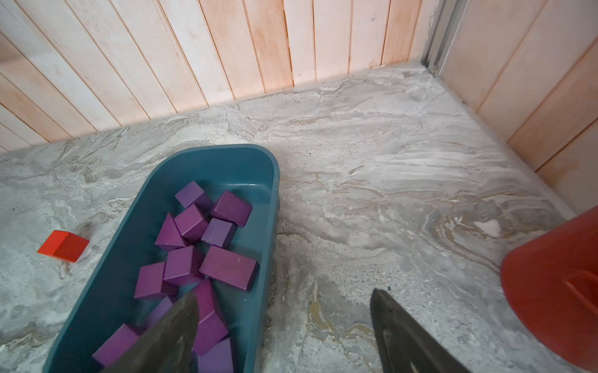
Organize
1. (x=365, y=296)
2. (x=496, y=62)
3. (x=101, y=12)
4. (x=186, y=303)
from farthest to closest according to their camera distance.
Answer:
1. (x=101, y=12)
2. (x=496, y=62)
3. (x=365, y=296)
4. (x=186, y=303)

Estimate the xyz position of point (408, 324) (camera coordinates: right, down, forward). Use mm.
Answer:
(42, 45, 71)

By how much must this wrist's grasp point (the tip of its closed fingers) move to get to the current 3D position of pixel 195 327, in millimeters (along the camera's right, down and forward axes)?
(-41, 8, -3)

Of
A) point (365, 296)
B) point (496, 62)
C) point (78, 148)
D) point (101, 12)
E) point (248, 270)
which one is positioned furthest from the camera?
point (78, 148)

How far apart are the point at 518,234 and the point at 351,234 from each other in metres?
0.159

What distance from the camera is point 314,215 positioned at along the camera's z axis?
0.261 meters

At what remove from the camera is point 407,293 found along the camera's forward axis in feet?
0.647

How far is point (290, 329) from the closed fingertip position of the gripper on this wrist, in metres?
0.132

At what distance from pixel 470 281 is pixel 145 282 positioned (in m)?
0.321

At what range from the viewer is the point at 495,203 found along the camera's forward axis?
0.227 metres

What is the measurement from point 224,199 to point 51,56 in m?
0.457

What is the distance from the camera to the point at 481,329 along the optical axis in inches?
6.84

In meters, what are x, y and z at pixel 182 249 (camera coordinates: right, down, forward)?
(-0.117, 0.069, 0.237)

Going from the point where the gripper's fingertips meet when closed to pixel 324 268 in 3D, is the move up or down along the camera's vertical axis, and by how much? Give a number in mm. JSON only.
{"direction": "down", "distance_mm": 34}

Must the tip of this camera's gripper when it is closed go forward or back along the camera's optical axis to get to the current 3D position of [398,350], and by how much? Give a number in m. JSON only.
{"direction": "back", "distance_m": 0.019}

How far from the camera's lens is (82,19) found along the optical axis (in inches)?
13.92

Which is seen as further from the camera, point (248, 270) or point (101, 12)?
point (101, 12)

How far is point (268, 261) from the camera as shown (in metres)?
0.176

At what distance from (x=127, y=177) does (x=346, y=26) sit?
0.460 meters

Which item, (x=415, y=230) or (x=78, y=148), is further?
(x=78, y=148)

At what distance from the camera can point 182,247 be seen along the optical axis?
0.792 feet

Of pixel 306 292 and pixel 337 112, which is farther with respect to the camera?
pixel 337 112

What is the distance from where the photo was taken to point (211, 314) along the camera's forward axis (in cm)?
18.7

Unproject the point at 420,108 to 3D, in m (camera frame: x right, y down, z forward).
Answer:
(0.209, -0.110, 0.326)

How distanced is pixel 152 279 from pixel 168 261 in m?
0.021

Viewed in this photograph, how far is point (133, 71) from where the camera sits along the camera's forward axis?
0.419 meters
